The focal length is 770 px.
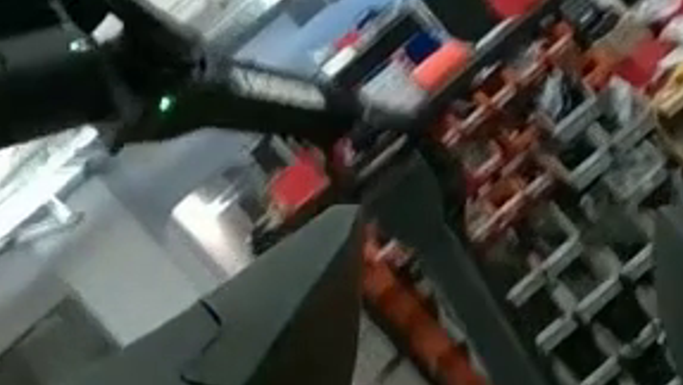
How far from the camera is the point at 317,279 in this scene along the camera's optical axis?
0.271ft

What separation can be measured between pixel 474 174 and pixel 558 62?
390 millimetres

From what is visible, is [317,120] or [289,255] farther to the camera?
[317,120]

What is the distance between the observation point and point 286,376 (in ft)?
0.241

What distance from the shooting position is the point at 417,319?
248.7 cm

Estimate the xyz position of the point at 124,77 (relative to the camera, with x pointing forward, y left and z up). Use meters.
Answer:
(0.446, 0.121, 0.066)

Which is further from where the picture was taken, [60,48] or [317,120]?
[317,120]

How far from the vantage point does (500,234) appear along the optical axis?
215.3 cm

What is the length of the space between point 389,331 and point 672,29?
4.429 ft

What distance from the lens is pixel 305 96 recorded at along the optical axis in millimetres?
588

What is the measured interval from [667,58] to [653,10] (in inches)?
12.03

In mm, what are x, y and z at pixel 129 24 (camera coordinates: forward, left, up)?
(467, 125, 101)

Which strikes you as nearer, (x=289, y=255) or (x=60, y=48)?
(x=289, y=255)

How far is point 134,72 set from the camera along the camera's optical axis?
1.505 ft

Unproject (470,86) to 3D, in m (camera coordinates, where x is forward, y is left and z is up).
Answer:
(2.113, -0.362, 0.298)

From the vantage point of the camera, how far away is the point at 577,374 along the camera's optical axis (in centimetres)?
211.8

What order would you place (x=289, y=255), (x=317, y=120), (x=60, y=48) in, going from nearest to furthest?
(x=289, y=255) → (x=60, y=48) → (x=317, y=120)

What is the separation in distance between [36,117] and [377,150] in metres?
0.334

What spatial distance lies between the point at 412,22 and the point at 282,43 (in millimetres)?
1092

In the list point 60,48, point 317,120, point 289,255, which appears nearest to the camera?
point 289,255

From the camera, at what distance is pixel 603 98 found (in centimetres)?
202.0

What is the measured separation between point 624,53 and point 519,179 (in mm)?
615

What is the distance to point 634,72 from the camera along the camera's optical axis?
2255mm
